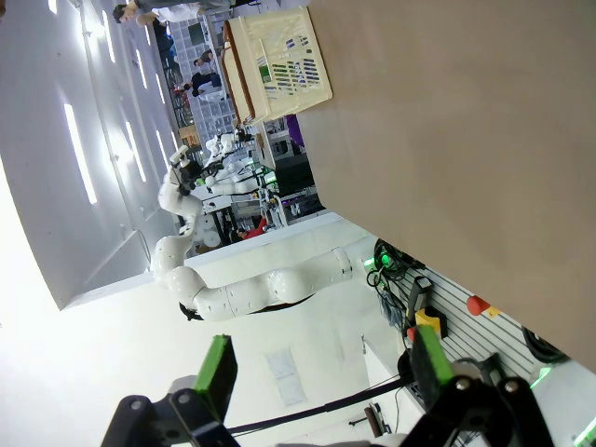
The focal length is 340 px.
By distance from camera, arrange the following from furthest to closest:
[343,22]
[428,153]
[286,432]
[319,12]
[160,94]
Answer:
[160,94]
[286,432]
[319,12]
[343,22]
[428,153]

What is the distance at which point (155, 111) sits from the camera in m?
6.276

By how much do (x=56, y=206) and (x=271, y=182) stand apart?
5.992 ft

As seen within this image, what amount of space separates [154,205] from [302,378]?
3.641m

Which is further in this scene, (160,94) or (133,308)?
(160,94)

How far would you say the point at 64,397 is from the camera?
1.869 meters

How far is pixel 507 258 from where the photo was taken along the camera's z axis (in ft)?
1.237

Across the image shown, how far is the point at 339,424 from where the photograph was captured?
250.2cm

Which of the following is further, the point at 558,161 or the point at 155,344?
the point at 155,344

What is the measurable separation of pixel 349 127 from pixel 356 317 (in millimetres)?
1733

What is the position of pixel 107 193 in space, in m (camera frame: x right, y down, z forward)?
(-2.035, -0.406, 3.187)

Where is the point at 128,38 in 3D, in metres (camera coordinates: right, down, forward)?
(-3.235, -3.678, 5.092)

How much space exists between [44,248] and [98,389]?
1.060m

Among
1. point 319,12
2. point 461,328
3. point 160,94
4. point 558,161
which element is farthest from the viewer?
point 160,94

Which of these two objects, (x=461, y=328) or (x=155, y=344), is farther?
(x=155, y=344)

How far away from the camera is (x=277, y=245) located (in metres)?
1.959

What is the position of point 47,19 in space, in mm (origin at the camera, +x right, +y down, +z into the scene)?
(-2476, -2097, 2140)

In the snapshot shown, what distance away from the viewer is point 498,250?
1.279 ft

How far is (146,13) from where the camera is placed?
2669 millimetres

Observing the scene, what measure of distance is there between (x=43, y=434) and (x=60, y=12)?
13.799ft

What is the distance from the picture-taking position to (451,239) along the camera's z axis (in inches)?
19.56

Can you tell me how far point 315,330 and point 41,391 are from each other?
2200mm

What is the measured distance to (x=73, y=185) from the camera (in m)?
2.454
